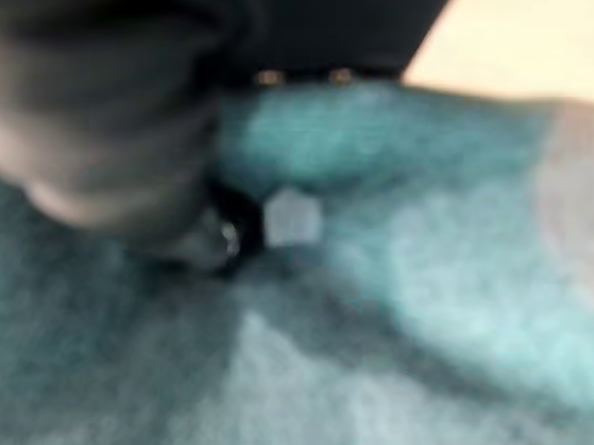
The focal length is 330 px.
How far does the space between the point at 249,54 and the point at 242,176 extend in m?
0.025

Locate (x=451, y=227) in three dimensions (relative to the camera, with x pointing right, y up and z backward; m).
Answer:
(0.034, -0.001, -0.078)

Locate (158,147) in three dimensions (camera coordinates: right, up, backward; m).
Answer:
(-0.026, 0.014, -0.061)

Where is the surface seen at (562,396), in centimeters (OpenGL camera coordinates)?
(5.4, -3.6, -7.0)

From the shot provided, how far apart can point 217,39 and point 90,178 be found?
0.034 metres

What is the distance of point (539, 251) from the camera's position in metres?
0.073

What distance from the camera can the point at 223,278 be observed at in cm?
9.6

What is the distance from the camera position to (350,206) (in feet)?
0.264

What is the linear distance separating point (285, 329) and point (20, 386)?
2.50 inches

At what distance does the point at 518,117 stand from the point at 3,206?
126mm

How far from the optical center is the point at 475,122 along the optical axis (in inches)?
3.13

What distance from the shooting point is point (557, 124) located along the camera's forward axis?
80 millimetres

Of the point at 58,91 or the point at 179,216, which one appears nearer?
the point at 58,91

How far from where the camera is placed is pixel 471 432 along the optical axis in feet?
0.225

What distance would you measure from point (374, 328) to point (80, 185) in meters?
0.072

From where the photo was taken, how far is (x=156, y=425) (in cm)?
7.4

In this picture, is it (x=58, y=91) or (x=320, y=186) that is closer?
(x=58, y=91)

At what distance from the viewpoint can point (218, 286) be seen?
9.5cm

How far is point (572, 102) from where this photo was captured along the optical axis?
0.269ft
